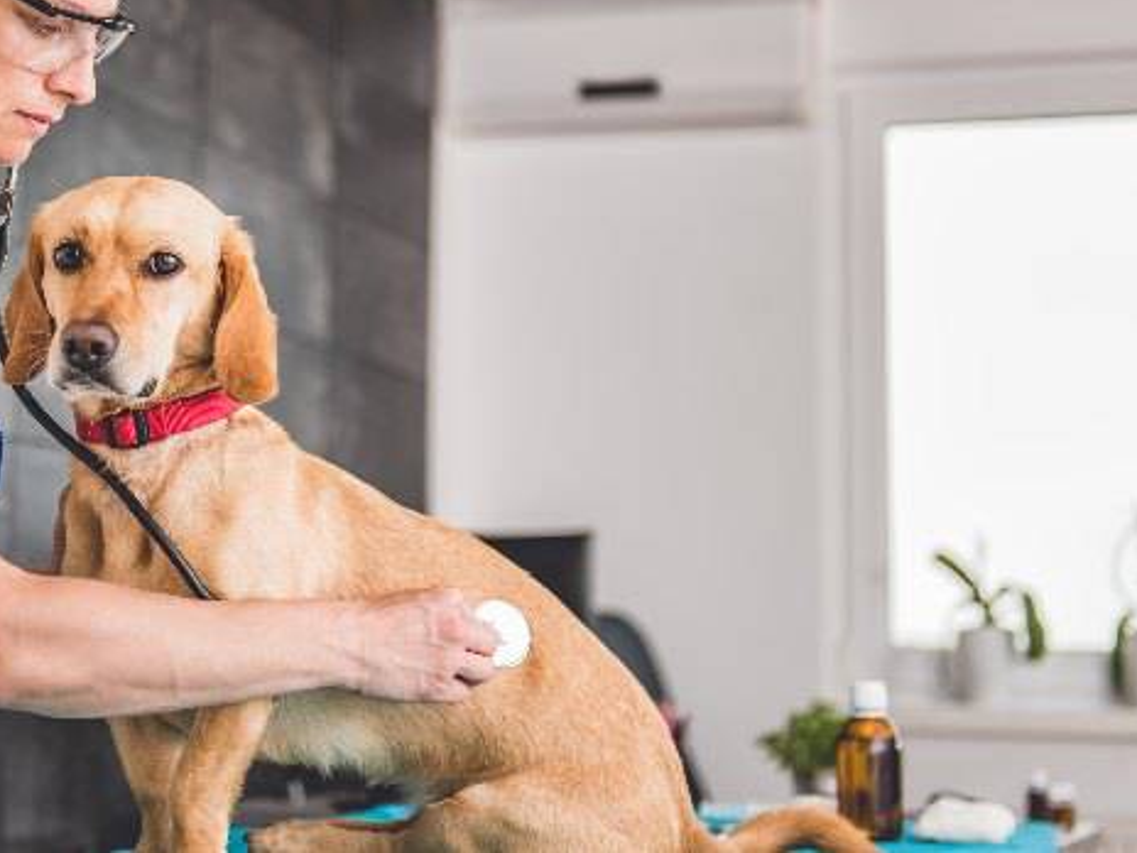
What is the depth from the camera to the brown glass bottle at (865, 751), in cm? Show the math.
Edges: (870, 680), (873, 839)
True size across the line of sight ≈ 21.1 cm
Size in pixels = √((873 − 870)² + (839 − 680)²) = 159 px
Focal length ≈ 2130 px
Distance from the camera = focal length × true size / size in pixels = 2130 × 21.1 / 159 = 282.7 cm
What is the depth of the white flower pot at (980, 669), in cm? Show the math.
Edges: (982, 626), (982, 704)
True size across the line of sight ≈ 18.4 cm
Size in pixels = 704 − 626 = 78 px
Distance from the camera = focal length × true size / size in pixels = 2130 × 18.4 / 78 = 502.5 cm
